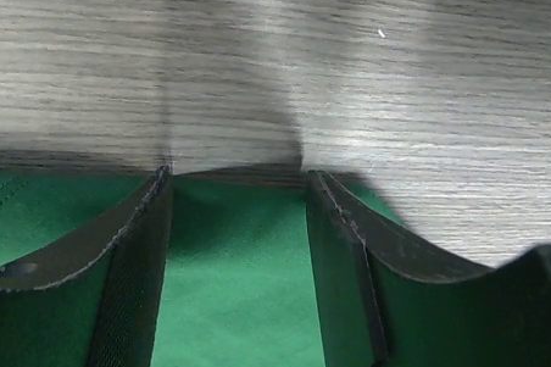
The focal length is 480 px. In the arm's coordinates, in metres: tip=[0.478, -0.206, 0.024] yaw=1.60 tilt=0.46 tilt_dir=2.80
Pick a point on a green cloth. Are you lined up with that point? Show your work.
Green cloth: pixel (237, 340)
Where the gripper would land: (239, 162)
Gap right in the picture ≈ -0.001 m
Gap up in the picture ≈ -0.088 m
Picture right, in the arm's axes = (cos(yaw), sin(yaw)) = (cos(1.60), sin(1.60)) = (-0.029, 1.000)
Picture up, in the arm's axes = (-sin(yaw), cos(yaw)) = (-1.000, -0.029)
Move = gap right * picture right + gap up * picture up = -0.001 * (-0.029, 1.000) + (-0.088) * (-1.000, -0.029) = (0.088, 0.002) m
Target = tip + move = (0.478, -0.206) + (0.088, 0.002) = (0.566, -0.204) m
Distance to move = sqrt(0.088^2 + 0.002^2) = 0.088 m
Lined up (within 0.02 m)? 0.088 >= 0.02, so no
